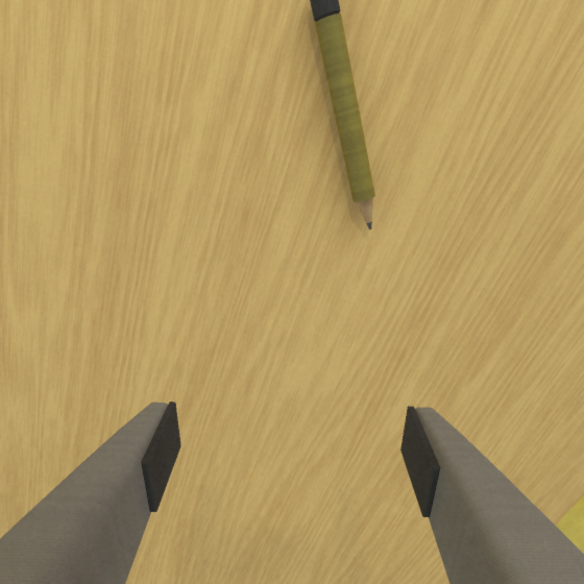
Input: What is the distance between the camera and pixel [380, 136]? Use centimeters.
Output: 16.1 centimeters
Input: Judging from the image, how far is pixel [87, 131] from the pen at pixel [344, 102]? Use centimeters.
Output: 10.6 centimeters
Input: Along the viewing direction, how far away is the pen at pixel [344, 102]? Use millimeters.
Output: 147 millimeters
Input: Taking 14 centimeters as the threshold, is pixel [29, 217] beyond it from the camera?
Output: yes
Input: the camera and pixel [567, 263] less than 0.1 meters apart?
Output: no
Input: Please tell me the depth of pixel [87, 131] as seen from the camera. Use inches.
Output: 6.3 inches
